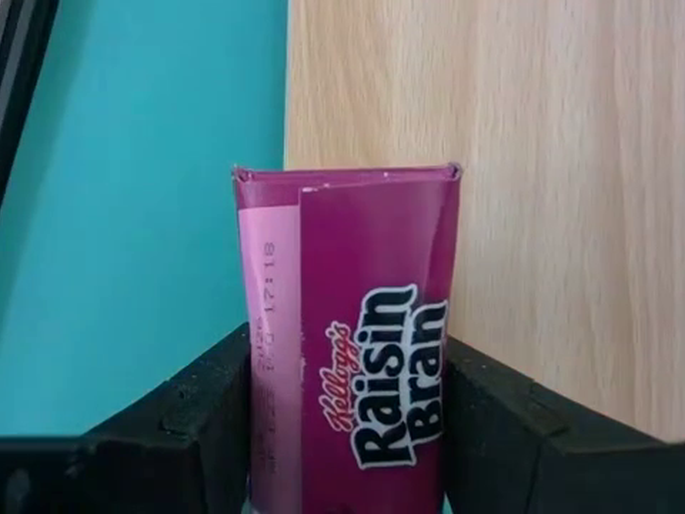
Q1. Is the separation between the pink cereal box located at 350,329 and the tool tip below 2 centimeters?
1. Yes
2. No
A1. 2

